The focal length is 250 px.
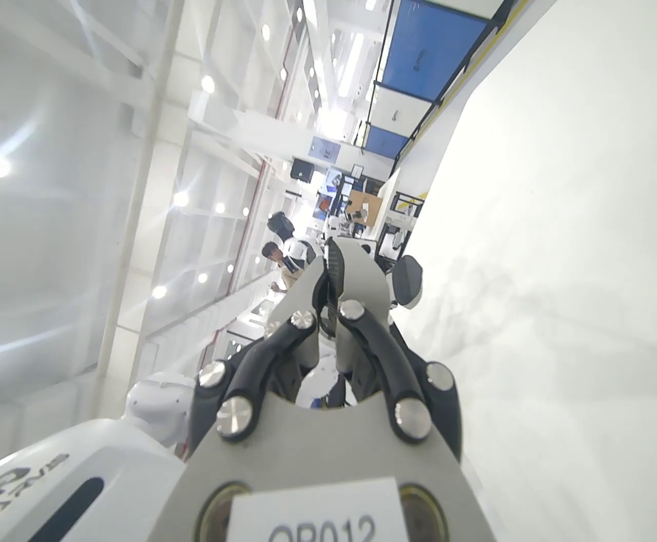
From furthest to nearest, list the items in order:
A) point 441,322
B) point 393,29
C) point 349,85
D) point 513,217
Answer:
point 349,85
point 393,29
point 441,322
point 513,217

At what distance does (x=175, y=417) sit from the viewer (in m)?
0.436

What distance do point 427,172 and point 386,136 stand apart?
1728mm

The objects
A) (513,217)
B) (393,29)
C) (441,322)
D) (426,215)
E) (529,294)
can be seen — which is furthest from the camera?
(393,29)

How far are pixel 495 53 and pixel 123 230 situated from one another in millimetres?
4657

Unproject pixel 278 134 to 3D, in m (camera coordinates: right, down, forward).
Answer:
(-0.893, -2.107, 3.852)

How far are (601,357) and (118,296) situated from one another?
443.9 centimetres

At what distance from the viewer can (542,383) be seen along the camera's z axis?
0.182 metres

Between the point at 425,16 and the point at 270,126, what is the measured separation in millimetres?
2541

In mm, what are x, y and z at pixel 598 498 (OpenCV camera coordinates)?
(150, 135, 127)

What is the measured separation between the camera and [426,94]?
2932 millimetres

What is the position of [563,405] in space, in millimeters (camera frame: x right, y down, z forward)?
(162, 102, 162)

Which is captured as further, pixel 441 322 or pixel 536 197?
pixel 441 322

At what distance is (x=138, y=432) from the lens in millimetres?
339

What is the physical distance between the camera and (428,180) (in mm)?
2561

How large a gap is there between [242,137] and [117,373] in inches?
160.42

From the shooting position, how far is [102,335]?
3.225 metres

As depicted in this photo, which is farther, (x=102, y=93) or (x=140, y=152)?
(x=140, y=152)

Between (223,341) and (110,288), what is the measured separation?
8.983 ft

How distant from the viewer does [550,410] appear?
0.170 meters

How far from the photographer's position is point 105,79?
2.563 metres

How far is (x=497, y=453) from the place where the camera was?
0.647ft

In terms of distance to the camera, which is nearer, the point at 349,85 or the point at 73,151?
the point at 73,151
